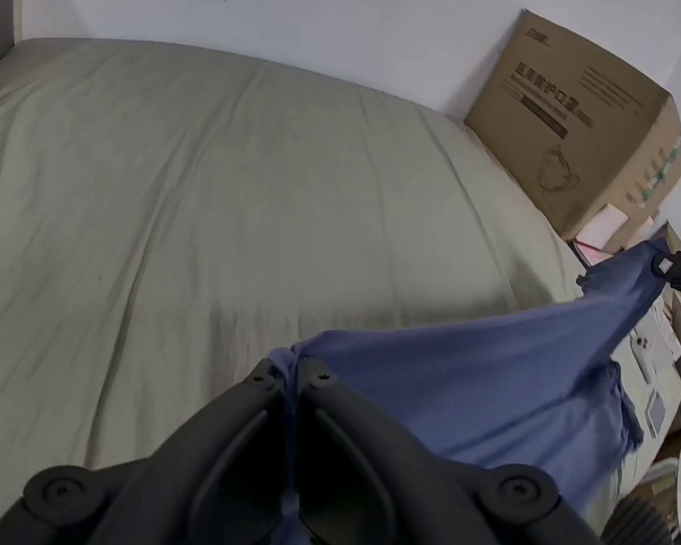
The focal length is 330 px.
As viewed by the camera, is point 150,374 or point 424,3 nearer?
point 150,374

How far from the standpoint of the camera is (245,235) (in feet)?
1.101

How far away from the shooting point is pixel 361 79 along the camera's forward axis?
2.884ft

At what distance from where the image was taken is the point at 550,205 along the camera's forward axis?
2.623 ft

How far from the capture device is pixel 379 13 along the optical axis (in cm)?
71.6

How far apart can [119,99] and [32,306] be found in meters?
0.401

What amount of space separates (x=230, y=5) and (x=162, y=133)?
1.730ft

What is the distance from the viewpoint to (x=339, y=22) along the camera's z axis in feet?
2.350

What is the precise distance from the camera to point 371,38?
775 mm

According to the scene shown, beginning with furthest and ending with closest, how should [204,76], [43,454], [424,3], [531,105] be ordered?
[531,105] → [424,3] → [204,76] → [43,454]

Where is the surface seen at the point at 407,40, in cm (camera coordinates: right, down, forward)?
(22.8, -68.1, 80.4)

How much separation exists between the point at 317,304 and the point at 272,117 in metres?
0.383

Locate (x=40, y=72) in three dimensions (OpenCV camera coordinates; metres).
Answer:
(-0.588, -0.383, 0.362)

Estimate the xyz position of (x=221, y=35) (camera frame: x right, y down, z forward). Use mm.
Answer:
(-298, -624, 660)

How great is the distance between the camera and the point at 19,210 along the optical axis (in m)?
0.220

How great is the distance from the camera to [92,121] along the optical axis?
0.343 m

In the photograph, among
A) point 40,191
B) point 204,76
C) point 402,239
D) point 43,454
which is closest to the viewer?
point 43,454

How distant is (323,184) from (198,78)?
38.4 cm

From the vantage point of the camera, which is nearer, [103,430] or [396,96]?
[103,430]

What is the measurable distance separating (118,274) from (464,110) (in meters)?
1.216

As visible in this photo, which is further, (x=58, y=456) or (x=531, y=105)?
(x=531, y=105)

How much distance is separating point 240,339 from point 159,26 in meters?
0.847

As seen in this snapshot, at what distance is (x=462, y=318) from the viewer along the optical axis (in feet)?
1.290
